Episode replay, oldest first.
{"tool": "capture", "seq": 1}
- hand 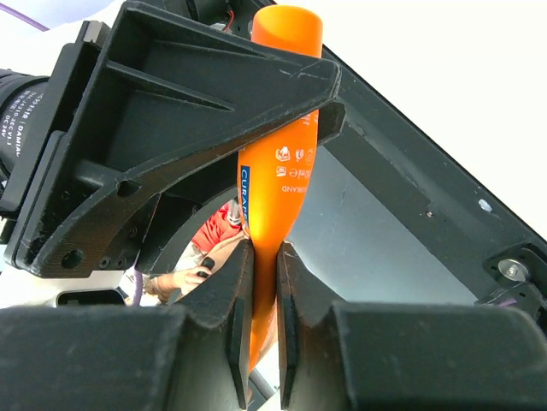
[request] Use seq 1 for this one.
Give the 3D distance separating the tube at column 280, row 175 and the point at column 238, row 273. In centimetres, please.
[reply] approx 4.0 cm
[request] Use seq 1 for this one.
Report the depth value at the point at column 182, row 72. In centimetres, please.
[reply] Roughly 12.4 cm from the viewpoint.
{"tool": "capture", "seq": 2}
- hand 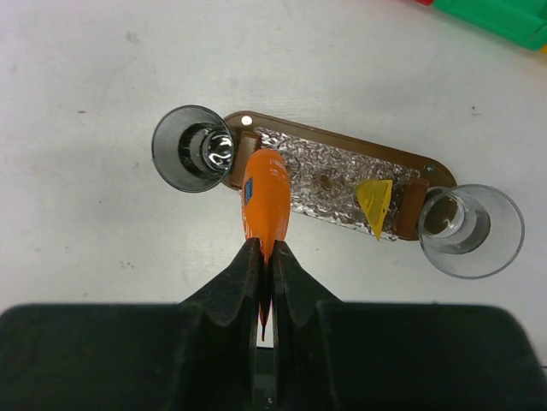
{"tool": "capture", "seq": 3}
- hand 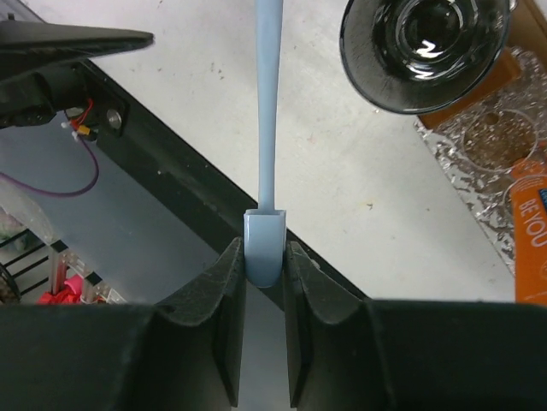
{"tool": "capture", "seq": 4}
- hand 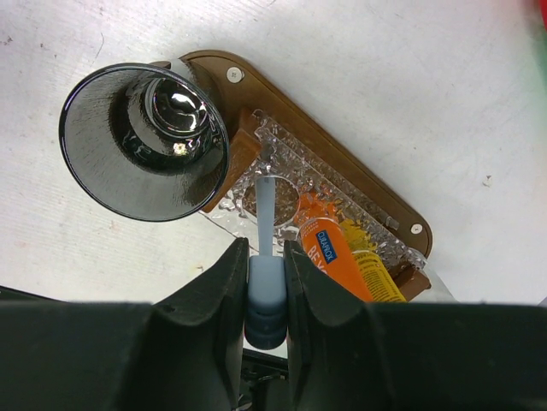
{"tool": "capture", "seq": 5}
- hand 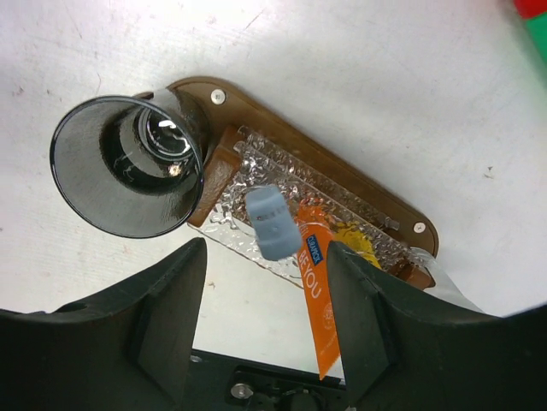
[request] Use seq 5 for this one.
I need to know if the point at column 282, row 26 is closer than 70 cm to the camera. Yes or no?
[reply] Yes.
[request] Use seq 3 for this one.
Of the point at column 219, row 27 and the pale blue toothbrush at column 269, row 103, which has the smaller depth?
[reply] Going with the pale blue toothbrush at column 269, row 103.
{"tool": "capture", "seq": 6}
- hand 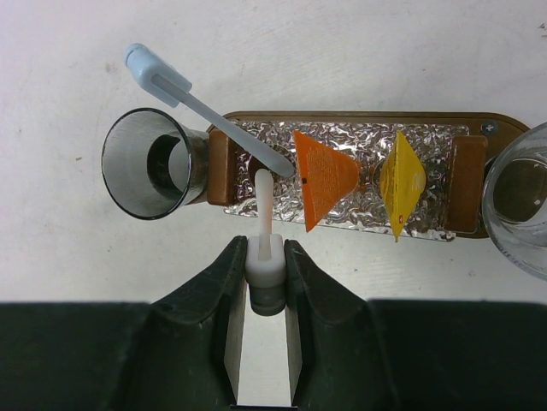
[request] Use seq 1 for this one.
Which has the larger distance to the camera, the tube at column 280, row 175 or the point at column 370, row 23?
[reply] The point at column 370, row 23, by depth.
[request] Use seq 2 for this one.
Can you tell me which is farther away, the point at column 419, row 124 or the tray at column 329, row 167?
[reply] The point at column 419, row 124 is the farther one.
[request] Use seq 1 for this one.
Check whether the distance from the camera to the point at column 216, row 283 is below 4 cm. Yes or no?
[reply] No.
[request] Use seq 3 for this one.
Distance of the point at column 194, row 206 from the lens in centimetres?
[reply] Roughly 52.9 cm.
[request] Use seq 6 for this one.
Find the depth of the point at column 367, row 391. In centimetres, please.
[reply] Depth: 4.6 cm.
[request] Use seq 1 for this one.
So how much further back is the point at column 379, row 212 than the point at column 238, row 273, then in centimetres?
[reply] Depth difference is 40.2 cm.
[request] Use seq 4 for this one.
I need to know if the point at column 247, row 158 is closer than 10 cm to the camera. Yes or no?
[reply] No.
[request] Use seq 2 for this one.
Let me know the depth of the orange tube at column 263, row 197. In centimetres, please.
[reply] Around 16.8 cm.
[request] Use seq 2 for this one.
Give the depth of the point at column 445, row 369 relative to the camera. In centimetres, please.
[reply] I'd estimate 3.0 cm.
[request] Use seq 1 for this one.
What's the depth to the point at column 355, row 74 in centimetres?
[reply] Looks like 39.9 cm.
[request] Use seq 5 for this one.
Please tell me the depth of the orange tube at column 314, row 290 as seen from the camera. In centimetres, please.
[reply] 20.6 cm, roughly.
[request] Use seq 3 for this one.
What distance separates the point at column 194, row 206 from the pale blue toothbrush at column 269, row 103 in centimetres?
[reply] It's about 42.1 cm.
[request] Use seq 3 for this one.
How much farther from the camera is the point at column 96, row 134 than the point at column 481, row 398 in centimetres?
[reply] 54.2 cm more distance.
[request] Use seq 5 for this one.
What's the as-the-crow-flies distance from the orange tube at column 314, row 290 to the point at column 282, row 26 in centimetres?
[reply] Close to 21.1 cm.
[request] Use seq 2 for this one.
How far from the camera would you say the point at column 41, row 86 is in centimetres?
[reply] Looks like 48.9 cm.
